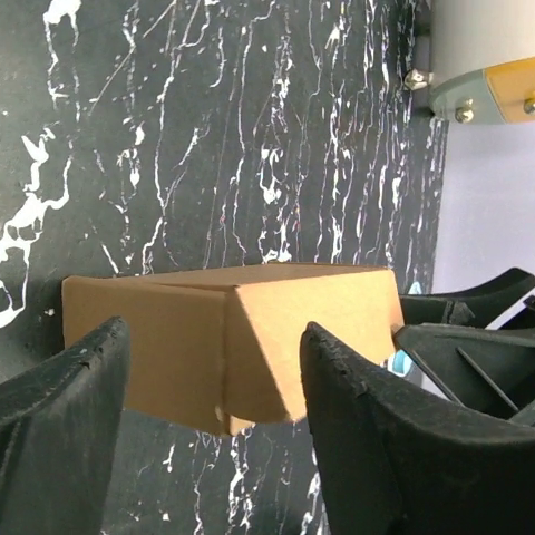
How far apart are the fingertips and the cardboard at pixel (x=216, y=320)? 0.8 inches
